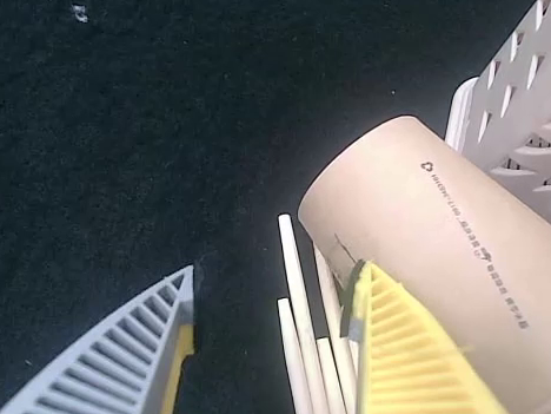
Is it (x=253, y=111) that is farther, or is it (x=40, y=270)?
(x=253, y=111)

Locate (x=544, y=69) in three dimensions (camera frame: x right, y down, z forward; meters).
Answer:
(0.080, -0.041, 0.163)

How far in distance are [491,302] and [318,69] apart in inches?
5.34

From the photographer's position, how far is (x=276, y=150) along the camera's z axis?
0.217 metres

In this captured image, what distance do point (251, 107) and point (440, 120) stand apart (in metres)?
0.082

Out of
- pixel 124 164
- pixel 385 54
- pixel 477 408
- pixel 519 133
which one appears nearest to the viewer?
pixel 477 408

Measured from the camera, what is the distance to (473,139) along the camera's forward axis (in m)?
0.205

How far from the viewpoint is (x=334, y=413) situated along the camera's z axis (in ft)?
0.577

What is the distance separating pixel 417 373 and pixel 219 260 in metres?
0.105

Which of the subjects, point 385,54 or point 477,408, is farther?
point 385,54

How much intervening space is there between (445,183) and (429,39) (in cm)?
12.3

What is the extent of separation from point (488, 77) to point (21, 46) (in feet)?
0.626

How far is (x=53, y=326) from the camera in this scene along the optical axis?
0.579 feet

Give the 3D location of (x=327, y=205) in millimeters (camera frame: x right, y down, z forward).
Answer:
(16, 0, 167)

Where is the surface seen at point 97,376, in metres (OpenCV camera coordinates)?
(-0.028, 0.027, 0.084)

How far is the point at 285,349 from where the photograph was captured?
183 mm

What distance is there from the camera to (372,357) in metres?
0.106

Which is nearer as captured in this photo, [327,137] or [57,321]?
[57,321]

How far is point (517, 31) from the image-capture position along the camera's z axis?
0.659 feet

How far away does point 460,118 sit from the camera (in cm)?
22.8

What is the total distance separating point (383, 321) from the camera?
11.6cm

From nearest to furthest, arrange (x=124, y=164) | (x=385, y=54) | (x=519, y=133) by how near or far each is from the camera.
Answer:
1. (x=519, y=133)
2. (x=124, y=164)
3. (x=385, y=54)

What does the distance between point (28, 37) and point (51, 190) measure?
0.242ft
